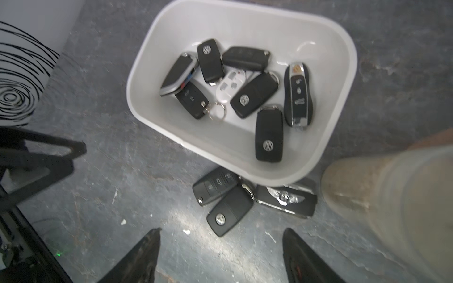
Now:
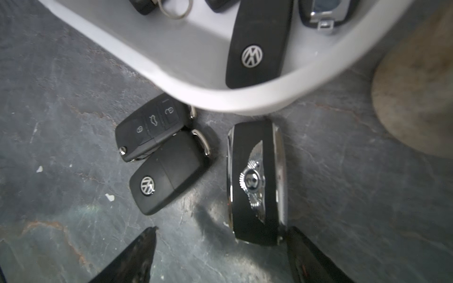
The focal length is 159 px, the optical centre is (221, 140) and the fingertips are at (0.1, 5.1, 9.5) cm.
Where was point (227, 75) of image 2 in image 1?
[256, 154]
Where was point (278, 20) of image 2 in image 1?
[277, 128]
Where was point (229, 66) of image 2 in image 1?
[256, 150]
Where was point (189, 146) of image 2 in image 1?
[243, 194]
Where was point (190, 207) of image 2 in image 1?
[244, 228]
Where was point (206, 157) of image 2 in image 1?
[252, 200]
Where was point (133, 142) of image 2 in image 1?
[207, 194]
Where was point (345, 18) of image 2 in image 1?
[307, 124]
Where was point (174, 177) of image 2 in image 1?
[236, 212]
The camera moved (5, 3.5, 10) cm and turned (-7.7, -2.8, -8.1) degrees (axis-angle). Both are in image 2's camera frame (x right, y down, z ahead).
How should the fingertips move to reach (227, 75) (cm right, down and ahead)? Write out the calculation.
Same point in image 1: (256, 154)
Lens distortion: small, but non-square pixels can throw off triangulation
Depth ≈ 10.1 cm
Right of the camera ≈ 0.4 cm
Down from the camera ≈ -3.9 cm
From the fingertips = (right, down, depth) - fingertips = (0.4, -3.9, 10.1) - (0.1, 5.1, 9.5) = (0.3, -9.0, 0.6) cm
Between the fingers? no
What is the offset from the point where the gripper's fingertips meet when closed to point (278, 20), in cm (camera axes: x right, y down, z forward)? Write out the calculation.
Same point in image 1: (277, 128)
Lens distortion: small
Without the rotation = (277, 128) rotated by (7.7, 2.8, 8.1) degrees = (290, 115)
Disparity in y = 115 - 20 = 95 px
Pixels from centre = 115 - 140 = -25 px
Depth = (focal length * move down - pixels from centre * move ahead) / disparity = (159 * 3.5 - (-25) * 10) / 95 = (556.5 - (-250)) / 95 = 806.5 / 95 = 8.5 cm
Right of the camera ≈ 3.0 cm
Down from the camera ≈ -6.0 cm
From the fingertips = (right, down, depth) - fingertips = (3.0, -6.0, 8.5) - (0.1, 5.1, 9.5) = (2.9, -11.1, -1.0) cm
Between the fingers? no
